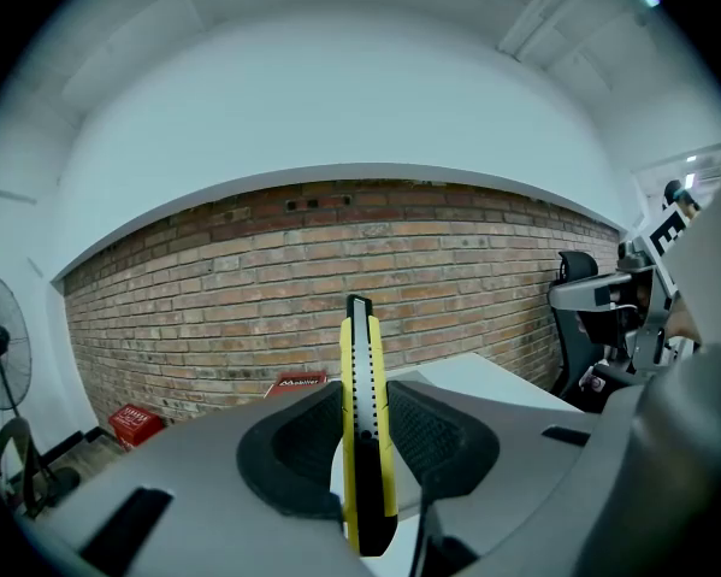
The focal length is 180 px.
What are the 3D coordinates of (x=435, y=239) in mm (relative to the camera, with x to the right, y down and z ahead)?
(270, -181, 623)

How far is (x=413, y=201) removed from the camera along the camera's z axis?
612mm

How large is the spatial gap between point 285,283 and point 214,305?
0.284 metres

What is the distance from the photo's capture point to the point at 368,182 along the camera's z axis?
0.595 meters

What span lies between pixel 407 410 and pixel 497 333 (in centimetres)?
82.8

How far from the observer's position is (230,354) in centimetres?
55.2

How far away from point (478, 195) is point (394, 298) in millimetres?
566

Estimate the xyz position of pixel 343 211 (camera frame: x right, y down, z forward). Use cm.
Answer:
(-5.7, -26.1, 59.0)

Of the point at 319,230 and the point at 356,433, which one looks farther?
the point at 319,230

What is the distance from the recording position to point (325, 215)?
58.3 cm

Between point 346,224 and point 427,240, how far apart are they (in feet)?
0.962

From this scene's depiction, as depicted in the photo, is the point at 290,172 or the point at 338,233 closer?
the point at 290,172

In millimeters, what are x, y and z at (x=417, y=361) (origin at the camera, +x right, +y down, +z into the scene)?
(209, 270, 625)

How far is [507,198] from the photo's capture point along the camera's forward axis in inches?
25.80

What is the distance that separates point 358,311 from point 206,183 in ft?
2.065

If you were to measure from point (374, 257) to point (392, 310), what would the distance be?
0.624 ft

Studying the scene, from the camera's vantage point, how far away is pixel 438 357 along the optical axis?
63.3 cm

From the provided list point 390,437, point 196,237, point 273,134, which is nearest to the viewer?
point 390,437

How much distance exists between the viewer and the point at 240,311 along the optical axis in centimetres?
55.7

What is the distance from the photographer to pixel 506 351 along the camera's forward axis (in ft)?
2.201

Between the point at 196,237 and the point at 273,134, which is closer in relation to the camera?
the point at 273,134

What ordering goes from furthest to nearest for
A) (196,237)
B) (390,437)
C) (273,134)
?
(196,237)
(273,134)
(390,437)

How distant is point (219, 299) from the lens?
0.548 metres
